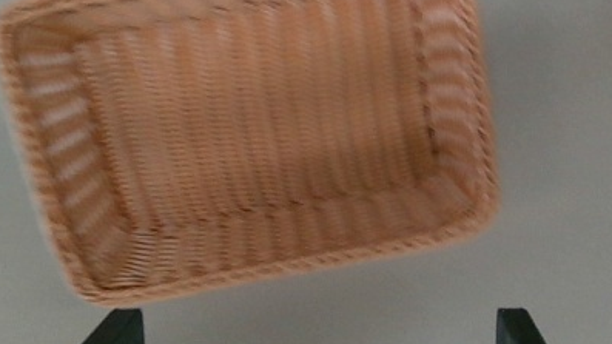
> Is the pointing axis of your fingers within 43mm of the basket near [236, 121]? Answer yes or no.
No
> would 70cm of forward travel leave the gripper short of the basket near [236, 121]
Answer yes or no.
No
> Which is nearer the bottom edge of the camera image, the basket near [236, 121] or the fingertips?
The fingertips
